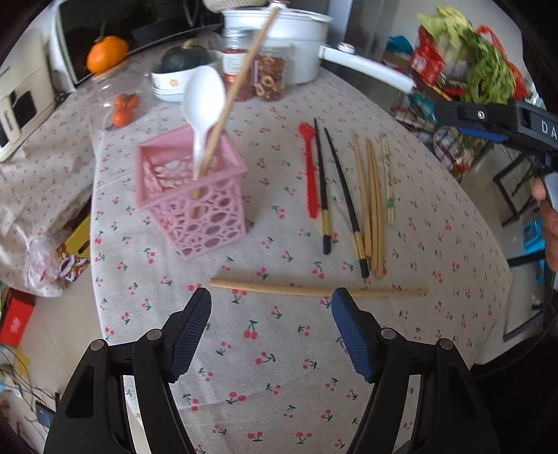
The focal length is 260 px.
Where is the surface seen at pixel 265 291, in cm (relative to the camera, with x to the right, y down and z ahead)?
(-0.7, 5.1, 19.6)

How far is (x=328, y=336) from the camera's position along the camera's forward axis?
0.179 meters

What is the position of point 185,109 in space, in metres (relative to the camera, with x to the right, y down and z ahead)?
(-0.070, -0.102, 0.141)

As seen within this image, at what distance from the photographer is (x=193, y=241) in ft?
0.603

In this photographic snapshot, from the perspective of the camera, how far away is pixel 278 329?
181 millimetres

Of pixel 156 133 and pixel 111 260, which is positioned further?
pixel 156 133

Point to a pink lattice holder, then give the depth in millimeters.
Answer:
(195, 199), 140 millimeters

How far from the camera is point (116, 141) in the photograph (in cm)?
28.3

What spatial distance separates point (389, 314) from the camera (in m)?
0.189

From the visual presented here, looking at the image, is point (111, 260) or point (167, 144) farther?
point (111, 260)

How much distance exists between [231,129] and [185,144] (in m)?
0.162

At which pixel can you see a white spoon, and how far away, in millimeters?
[204,101], 142 millimeters

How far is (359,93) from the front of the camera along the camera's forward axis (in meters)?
0.409

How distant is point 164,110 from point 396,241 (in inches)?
17.65

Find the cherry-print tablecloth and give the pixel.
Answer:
(279, 349)

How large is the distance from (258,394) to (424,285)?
0.705 ft

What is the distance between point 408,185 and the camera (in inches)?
10.88

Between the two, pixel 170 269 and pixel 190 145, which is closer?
pixel 190 145

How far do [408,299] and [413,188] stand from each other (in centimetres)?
17.7

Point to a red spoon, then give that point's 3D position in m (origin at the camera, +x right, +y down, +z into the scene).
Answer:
(309, 171), at (0.048, -0.083, 0.267)

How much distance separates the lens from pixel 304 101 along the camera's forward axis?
36.0 cm
